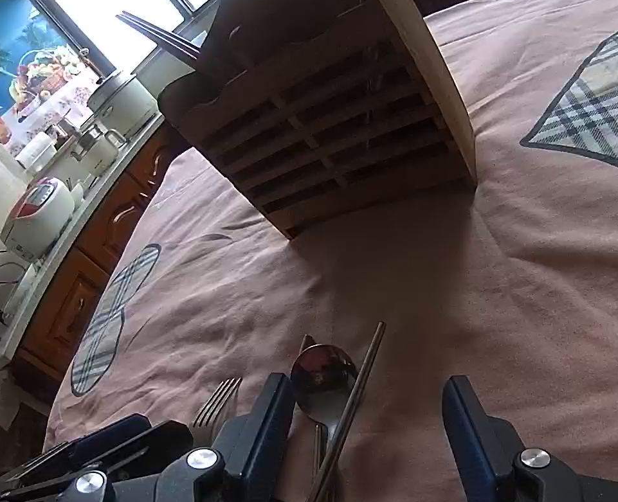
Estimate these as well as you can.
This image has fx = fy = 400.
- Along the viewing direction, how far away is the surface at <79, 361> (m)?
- Approximately 0.418m
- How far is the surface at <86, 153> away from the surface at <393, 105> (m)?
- Approximately 1.644m
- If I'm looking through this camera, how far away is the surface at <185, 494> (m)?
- Approximately 0.066m
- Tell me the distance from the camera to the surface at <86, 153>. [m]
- Approximately 1.451m
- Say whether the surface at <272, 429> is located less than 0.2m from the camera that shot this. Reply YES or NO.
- YES
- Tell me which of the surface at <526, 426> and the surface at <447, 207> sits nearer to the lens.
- The surface at <526, 426>
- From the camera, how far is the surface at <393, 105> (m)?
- Approximately 0.184m
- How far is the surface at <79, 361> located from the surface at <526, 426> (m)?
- Approximately 0.481m
